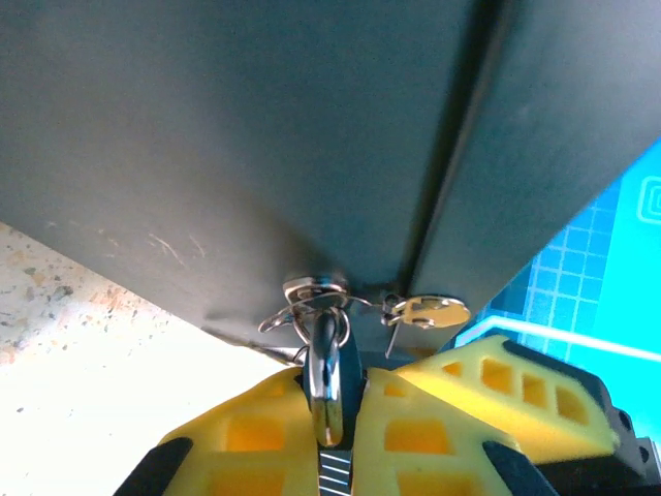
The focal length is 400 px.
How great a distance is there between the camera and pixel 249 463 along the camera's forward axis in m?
0.058

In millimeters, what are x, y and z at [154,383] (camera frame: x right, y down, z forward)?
(-66, 51, 151)

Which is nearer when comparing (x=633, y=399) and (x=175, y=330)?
(x=175, y=330)

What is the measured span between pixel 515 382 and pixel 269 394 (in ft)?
0.272

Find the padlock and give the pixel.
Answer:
(327, 377)

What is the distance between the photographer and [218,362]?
0.206 meters

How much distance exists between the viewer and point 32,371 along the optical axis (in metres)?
0.096

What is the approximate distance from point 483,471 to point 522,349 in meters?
0.088

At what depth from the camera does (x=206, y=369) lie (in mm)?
194

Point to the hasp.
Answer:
(316,290)

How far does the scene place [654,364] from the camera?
0.621m

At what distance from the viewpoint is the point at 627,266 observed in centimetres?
63.8

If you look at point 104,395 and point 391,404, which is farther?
point 104,395

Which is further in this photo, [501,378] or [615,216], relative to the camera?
[615,216]

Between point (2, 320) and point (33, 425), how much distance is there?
0.032 m

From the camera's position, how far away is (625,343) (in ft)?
2.063

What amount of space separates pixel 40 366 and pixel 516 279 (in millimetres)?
683

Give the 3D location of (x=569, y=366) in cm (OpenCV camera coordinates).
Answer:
(8.0, 4.0, 13.3)

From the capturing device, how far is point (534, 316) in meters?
0.657
